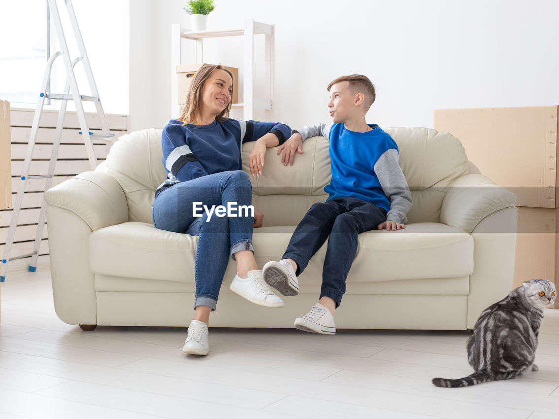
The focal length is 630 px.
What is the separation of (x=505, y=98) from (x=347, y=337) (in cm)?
187

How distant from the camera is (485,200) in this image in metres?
2.26

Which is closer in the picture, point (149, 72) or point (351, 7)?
point (351, 7)

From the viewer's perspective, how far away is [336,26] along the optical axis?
3.92 m

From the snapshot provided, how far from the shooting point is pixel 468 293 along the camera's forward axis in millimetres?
2235

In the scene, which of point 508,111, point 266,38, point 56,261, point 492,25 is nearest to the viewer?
point 56,261

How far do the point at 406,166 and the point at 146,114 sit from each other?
2446 millimetres

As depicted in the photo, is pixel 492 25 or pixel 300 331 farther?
pixel 492 25

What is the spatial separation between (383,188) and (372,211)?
7.4 inches

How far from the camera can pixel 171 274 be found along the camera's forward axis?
2197 mm

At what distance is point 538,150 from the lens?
111 inches

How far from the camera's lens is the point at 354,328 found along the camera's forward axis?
2.29m

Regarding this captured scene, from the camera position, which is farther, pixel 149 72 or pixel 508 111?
pixel 149 72

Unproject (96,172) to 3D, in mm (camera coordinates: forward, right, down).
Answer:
(2604, -756, -152)

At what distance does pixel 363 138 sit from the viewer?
2.53 meters

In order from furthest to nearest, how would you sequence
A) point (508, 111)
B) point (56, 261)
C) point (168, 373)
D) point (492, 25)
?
point (492, 25)
point (508, 111)
point (56, 261)
point (168, 373)

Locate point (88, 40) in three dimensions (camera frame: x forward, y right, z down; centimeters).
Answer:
(451, -137, -121)

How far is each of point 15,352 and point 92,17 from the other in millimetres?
3058

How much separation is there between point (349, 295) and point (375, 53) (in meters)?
2.02

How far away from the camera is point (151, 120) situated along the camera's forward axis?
4.59m

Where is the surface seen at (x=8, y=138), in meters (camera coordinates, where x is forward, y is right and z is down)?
(2.42, -1.04, -0.27)

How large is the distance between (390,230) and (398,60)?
5.80ft

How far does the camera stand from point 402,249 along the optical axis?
2.16 m
